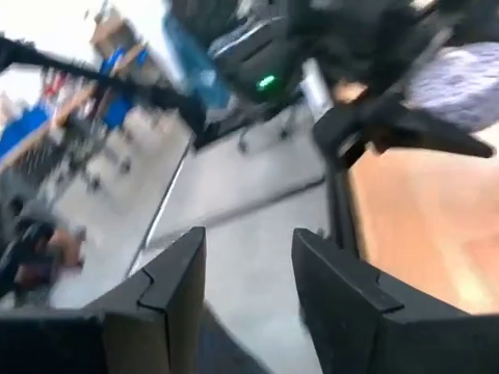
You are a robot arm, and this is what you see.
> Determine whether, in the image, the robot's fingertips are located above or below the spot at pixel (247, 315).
above
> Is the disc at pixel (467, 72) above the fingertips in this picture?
yes
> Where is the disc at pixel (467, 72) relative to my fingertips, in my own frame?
right by 0.149 m, up by 0.048 m, forward by 0.135 m
